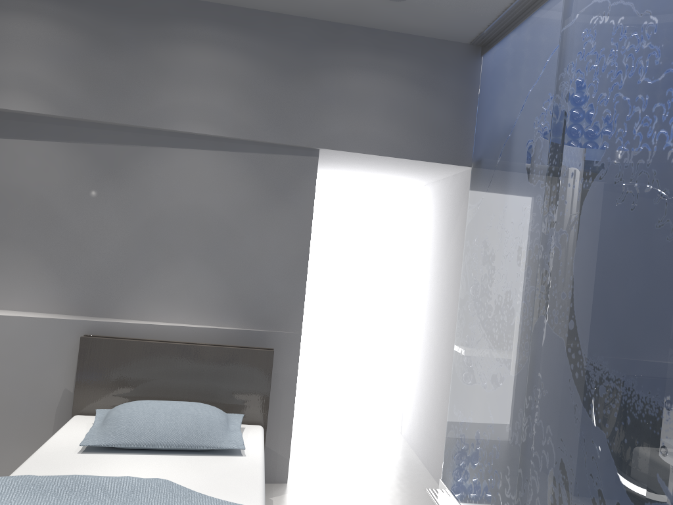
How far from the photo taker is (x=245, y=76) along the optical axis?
3.36m

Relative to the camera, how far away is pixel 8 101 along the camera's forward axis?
3.16m

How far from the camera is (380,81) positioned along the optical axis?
3.49m

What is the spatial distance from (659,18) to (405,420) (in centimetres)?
344

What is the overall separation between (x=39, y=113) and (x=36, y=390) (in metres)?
1.50

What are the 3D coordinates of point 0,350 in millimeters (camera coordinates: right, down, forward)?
(-1777, 519, 3081)

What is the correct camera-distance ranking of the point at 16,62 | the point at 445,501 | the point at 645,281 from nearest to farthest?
the point at 645,281 → the point at 16,62 → the point at 445,501

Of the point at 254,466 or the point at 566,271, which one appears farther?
the point at 254,466

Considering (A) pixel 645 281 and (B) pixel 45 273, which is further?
(B) pixel 45 273

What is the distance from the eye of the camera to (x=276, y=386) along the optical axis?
3.44m

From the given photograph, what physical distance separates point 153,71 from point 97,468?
2.10 meters

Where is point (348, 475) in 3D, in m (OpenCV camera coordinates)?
(0.07, 1.41, 3.69)

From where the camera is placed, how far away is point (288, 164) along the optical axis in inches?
136

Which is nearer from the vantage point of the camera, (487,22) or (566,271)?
(566,271)

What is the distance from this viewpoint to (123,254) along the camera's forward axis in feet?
10.9

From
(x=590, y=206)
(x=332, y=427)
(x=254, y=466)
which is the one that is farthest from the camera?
(x=332, y=427)

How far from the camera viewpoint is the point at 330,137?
3445mm

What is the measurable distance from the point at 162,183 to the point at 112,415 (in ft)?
4.33

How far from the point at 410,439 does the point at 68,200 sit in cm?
290

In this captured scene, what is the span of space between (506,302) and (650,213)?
1.12 metres

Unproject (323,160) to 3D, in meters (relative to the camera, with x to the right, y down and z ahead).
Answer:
(-0.09, -0.61, 3.90)

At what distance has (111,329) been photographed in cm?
321

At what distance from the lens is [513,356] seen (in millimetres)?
2754
